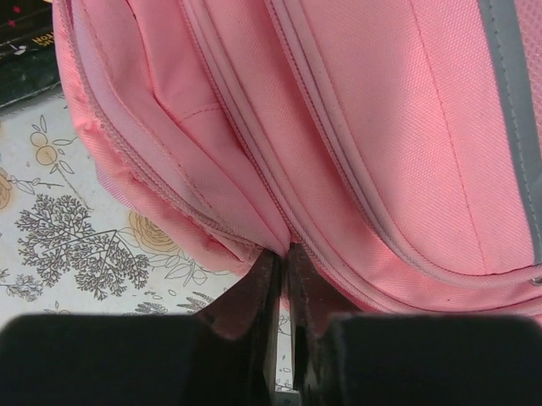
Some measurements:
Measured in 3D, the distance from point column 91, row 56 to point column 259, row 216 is 0.078 meters.
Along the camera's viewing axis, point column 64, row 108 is 0.217 meters out.
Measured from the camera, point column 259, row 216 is 0.135 meters away.
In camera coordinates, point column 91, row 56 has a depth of 0.124 meters.
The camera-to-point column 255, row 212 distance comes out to 0.134 meters.
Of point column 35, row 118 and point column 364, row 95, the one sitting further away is point column 35, row 118.
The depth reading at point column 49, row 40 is 0.184 meters.
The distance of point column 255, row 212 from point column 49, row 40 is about 0.142 meters.
